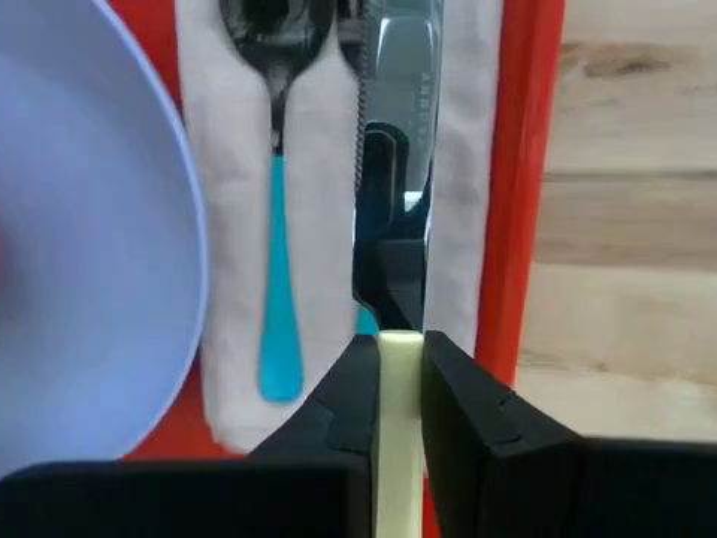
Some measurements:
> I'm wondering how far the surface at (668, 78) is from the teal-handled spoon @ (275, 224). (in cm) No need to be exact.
17 cm
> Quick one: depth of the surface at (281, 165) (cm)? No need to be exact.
20 cm
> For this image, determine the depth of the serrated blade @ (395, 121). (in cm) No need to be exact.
9 cm
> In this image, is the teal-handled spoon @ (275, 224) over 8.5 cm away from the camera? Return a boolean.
True
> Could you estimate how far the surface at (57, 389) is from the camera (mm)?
232 mm
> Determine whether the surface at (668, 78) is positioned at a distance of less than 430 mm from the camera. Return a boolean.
True
